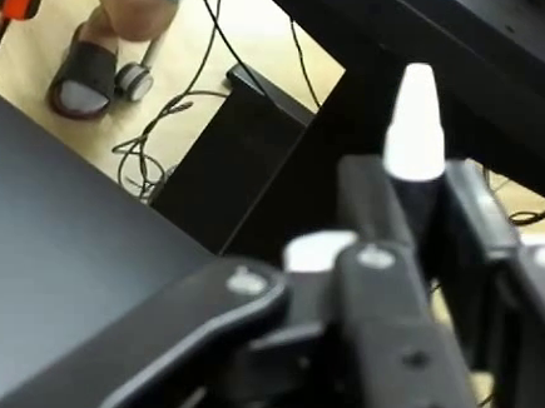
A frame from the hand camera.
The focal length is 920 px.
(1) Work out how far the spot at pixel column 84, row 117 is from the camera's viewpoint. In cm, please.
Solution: 168.2 centimetres from the camera.
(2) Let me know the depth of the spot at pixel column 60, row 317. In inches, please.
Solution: Around 15.7 inches.
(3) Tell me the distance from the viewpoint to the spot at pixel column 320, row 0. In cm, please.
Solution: 48.1 centimetres, roughly.
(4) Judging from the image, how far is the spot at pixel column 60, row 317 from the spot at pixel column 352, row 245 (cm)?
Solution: Roughly 28.8 centimetres.
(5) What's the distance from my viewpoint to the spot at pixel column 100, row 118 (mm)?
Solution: The depth is 1709 millimetres.
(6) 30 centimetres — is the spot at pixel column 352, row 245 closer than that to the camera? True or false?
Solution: true
